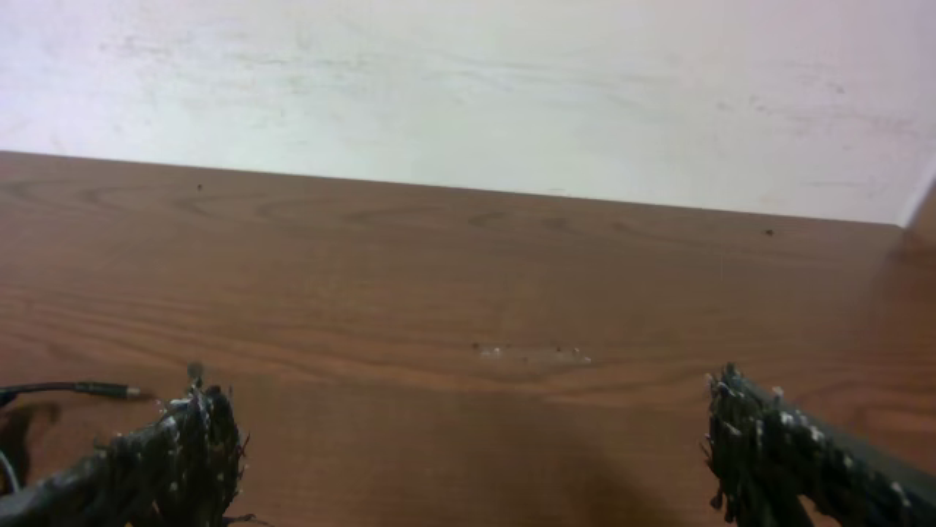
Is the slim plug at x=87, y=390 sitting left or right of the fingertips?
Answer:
left
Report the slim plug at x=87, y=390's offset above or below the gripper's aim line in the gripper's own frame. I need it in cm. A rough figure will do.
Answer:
13 down
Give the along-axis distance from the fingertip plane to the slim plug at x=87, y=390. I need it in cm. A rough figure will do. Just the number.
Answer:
16
